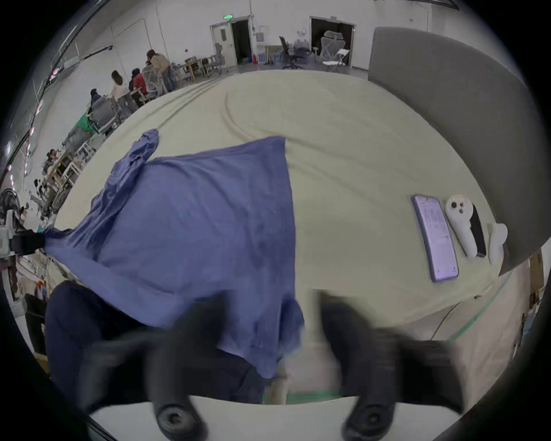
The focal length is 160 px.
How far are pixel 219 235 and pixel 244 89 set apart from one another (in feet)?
2.319

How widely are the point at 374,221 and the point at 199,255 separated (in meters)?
0.270

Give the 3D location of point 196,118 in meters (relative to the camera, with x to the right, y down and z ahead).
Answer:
(-0.273, -0.352, 0.444)

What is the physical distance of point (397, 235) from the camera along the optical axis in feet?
0.685

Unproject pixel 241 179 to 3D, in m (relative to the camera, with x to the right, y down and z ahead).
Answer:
(-0.060, -0.072, 0.274)

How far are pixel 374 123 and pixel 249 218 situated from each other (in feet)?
1.545

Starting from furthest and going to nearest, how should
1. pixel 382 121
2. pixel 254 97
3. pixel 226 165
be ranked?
pixel 254 97 > pixel 382 121 > pixel 226 165

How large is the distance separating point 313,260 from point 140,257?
293mm

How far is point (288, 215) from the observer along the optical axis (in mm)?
238

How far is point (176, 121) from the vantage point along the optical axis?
0.458 m

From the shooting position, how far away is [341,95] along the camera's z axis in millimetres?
506

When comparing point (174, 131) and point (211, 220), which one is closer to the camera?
point (211, 220)

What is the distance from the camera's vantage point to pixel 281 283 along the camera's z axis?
0.641 feet

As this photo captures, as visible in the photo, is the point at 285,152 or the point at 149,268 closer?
the point at 149,268

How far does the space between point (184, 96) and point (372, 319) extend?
119.3cm

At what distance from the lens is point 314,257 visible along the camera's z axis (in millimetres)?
206

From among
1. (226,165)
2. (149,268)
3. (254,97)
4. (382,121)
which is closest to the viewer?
(149,268)

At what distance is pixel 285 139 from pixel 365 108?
1.308 ft

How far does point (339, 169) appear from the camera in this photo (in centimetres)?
27.6

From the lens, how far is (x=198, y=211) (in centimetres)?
25.2

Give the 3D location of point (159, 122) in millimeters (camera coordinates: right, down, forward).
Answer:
(-502, -425, 498)

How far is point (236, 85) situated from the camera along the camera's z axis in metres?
0.639

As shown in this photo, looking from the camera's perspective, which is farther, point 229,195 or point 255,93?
point 255,93
